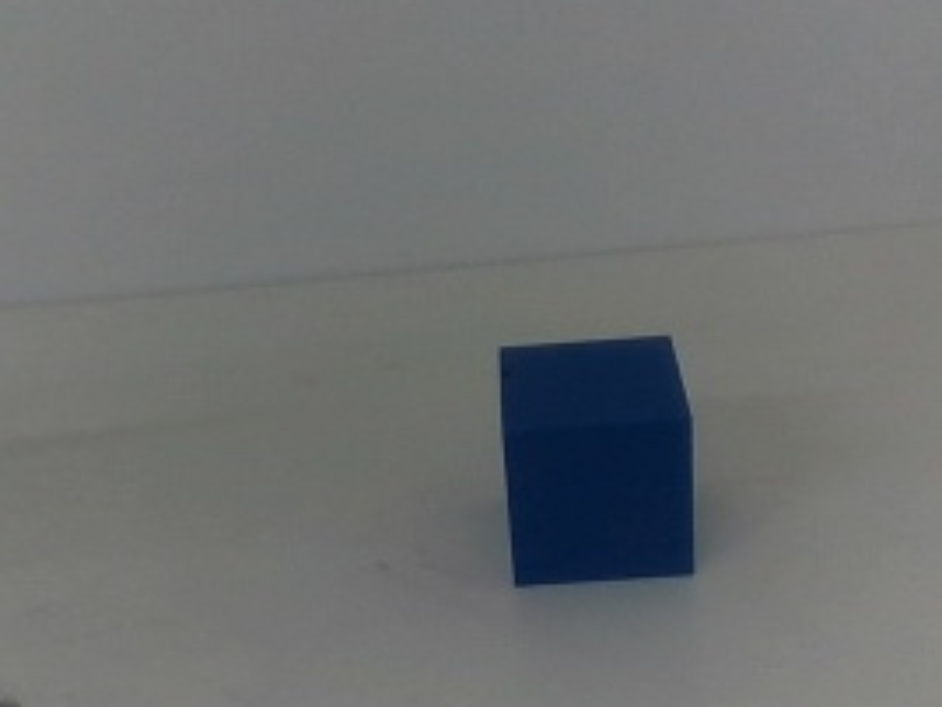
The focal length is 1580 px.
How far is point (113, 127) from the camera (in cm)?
64.0
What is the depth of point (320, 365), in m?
0.592
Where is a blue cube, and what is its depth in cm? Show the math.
Position in the image: (597, 421)
Endpoints: (591, 340), (606, 578)
Apparent span = √((606 − 591)² + (578 − 340)²) = 238 px
Actual span ≈ 7.0 cm
Depth = focal length × actual span ÷ apparent span = 1580 × 7.0 ÷ 238 = 46.5 cm
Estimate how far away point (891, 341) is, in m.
0.574
